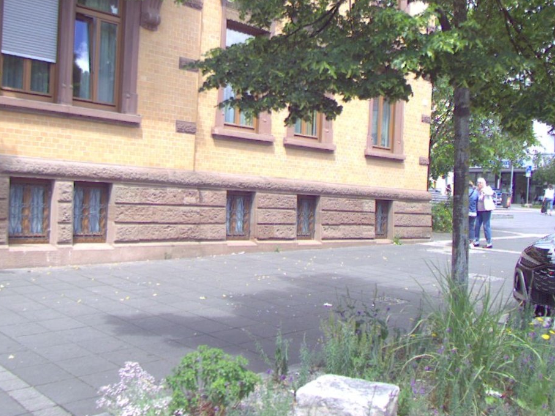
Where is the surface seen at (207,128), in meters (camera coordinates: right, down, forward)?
(-1.30, -1.41, 11.09)

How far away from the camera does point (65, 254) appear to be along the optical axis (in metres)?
8.89

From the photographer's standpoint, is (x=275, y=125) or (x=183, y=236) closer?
(x=183, y=236)

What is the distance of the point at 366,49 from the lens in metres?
4.21

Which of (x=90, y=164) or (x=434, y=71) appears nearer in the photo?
(x=434, y=71)

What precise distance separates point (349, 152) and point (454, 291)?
5811 millimetres

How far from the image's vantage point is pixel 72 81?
9140mm

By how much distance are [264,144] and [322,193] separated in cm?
195

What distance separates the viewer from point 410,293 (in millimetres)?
8542

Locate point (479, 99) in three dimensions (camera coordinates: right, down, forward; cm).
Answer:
(188, -98, 594)

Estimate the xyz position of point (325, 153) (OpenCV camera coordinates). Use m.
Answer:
(1.03, -1.15, 13.51)

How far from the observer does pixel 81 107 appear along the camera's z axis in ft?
29.7

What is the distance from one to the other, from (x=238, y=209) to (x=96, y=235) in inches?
130

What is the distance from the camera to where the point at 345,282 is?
9.00 meters

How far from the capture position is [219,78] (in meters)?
4.27

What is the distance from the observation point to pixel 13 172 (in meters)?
8.34

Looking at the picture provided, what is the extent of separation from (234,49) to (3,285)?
14.8 feet

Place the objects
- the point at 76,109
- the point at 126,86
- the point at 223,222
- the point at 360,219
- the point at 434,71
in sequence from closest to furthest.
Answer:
the point at 434,71 → the point at 76,109 → the point at 126,86 → the point at 223,222 → the point at 360,219

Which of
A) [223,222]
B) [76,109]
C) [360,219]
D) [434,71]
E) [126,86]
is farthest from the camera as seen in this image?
[360,219]

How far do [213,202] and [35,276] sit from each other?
4.17m

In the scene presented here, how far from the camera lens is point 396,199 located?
50.7ft

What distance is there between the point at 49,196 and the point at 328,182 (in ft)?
21.4
